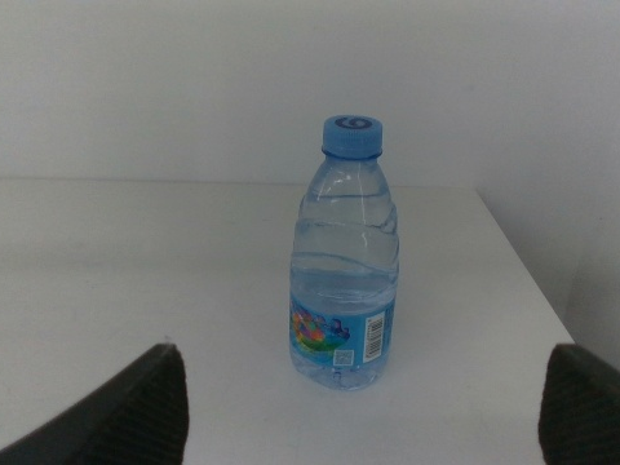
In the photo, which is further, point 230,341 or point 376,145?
point 230,341

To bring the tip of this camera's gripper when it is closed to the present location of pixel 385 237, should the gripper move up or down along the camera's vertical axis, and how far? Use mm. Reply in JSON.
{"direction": "up", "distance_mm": 30}

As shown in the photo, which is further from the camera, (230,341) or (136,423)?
(230,341)

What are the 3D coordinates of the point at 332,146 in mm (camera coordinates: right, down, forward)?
(12, -44, 299)

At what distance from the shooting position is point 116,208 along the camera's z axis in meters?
0.580

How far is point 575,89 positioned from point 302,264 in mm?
410

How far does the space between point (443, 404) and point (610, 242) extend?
36.4 cm

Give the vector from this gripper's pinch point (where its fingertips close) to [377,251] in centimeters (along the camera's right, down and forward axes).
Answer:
(2.8, -2.2, 21.0)

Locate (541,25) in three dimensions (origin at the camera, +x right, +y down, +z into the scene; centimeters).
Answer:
(22.4, -20.0, 56.2)

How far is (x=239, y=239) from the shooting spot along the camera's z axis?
538 millimetres

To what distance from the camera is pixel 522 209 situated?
0.660 m

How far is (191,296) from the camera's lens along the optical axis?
453mm

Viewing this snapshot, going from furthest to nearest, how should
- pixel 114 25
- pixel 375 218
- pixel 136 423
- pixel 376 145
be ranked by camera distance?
pixel 114 25, pixel 375 218, pixel 376 145, pixel 136 423

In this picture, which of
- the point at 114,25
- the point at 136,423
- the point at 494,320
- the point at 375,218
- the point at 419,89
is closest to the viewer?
the point at 136,423

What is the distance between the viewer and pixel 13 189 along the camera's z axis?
1.998 feet

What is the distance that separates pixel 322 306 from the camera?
1.091 feet

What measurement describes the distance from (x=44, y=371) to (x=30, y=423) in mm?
45

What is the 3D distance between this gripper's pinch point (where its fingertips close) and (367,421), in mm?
240

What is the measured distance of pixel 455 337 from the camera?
419 mm

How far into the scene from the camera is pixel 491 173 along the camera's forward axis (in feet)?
2.091

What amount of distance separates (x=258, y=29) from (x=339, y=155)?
307mm

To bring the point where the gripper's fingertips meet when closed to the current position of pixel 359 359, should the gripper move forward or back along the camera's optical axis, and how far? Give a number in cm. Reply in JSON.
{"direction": "forward", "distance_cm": 23.2}

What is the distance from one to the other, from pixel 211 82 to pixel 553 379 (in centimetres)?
52.3

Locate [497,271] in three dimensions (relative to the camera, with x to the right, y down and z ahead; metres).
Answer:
(0.164, 0.034, 0.504)

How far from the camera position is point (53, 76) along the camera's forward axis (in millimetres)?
576

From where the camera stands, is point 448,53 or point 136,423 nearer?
point 136,423

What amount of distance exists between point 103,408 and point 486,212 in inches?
22.44
